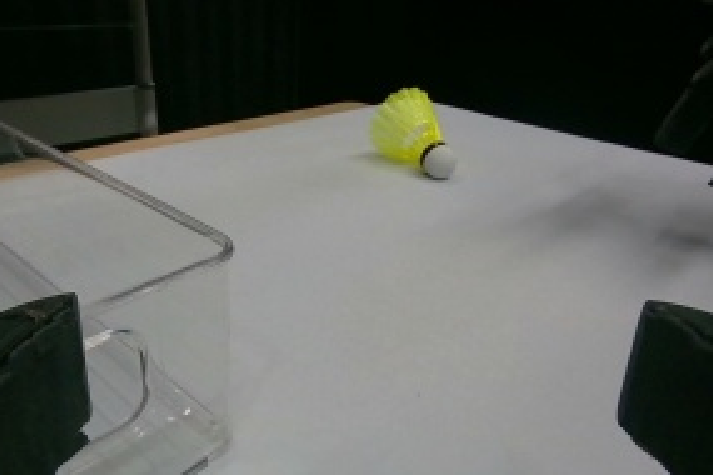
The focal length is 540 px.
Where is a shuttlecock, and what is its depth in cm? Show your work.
Location: (404, 128)
Endpoints: (390, 96), (425, 174)
Size in the image = sqrt((425 - 390)^2 + (174 - 96)^2) = 85 px
Actual size ≈ 7.5 cm
Distance = focal length * actual size / size in the image = 540 * 7.5 / 85 = 47.6 cm
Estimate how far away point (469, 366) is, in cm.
23.9
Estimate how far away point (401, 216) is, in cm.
37.9
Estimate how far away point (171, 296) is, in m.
0.14
